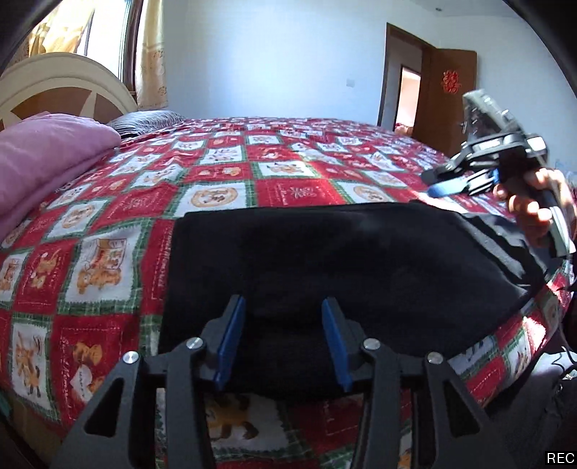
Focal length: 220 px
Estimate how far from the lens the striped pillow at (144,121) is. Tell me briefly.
The striped pillow at (144,121) sits 0.820 m from the camera.
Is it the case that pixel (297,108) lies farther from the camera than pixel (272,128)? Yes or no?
yes
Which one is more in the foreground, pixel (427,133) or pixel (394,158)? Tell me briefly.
Looking at pixel (427,133) and pixel (394,158), the camera sits closer to pixel (394,158).
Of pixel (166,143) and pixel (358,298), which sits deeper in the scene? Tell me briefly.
From the camera's viewpoint, the farther of pixel (166,143) and pixel (358,298) is pixel (166,143).
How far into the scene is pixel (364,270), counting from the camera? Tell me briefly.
The z-distance from the camera to pixel (364,270) is 0.142 m.
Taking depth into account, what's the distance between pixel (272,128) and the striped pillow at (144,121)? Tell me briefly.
The actual distance between pixel (272,128) and the striped pillow at (144,121) is close to 0.723 m.
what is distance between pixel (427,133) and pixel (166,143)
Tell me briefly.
distance from pixel (427,133) to pixel (166,143) is roughly 3.176 m
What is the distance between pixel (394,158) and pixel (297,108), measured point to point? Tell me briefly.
The Euclidean distance from pixel (394,158) to pixel (297,108) measures 1.975 m.
